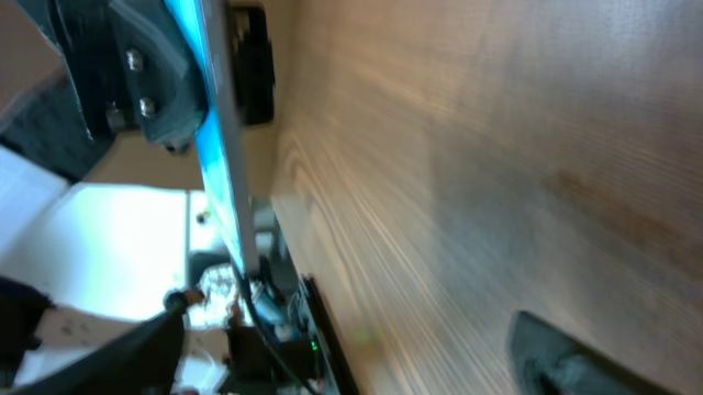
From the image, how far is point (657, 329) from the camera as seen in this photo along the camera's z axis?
0.17 m

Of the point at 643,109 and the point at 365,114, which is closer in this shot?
the point at 643,109

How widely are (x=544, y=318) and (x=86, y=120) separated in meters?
0.28

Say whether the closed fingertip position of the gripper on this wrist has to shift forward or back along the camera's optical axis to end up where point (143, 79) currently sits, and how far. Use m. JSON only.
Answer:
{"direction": "forward", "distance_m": 0.064}

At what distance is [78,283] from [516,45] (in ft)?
10.66

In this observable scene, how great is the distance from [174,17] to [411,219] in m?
0.27

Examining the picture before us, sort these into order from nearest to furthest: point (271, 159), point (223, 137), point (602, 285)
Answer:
point (223, 137)
point (602, 285)
point (271, 159)

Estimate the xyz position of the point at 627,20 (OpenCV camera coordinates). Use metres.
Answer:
(0.142, -0.089, 0.179)

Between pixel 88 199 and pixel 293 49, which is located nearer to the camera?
pixel 293 49

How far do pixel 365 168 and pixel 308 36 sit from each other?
36.8cm

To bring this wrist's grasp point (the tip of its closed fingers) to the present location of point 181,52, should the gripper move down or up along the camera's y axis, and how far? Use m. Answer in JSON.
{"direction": "up", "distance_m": 0.085}

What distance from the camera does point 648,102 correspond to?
0.17 metres

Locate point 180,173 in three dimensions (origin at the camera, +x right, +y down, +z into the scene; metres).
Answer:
(-0.412, -0.056, 0.875)

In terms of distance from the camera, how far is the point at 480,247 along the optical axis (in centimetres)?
26.7

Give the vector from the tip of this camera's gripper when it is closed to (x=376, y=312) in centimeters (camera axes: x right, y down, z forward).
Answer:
(3.3, 10.0, 31.9)

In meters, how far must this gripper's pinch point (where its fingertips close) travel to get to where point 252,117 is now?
0.15

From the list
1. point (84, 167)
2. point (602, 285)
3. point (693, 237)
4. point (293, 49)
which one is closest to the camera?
point (693, 237)

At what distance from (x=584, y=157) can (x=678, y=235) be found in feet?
0.19

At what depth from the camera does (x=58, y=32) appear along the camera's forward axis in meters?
0.15

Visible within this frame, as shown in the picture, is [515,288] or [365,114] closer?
[515,288]

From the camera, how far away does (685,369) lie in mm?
156

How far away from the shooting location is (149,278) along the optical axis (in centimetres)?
269.5

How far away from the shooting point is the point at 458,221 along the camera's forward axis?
29.0 cm

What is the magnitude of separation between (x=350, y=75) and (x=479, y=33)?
243 millimetres

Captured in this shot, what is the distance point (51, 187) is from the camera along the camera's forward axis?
25.7 centimetres

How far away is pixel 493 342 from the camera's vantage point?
0.831ft

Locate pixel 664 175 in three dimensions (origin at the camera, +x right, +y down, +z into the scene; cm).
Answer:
(14.7, -1.0, 16.4)
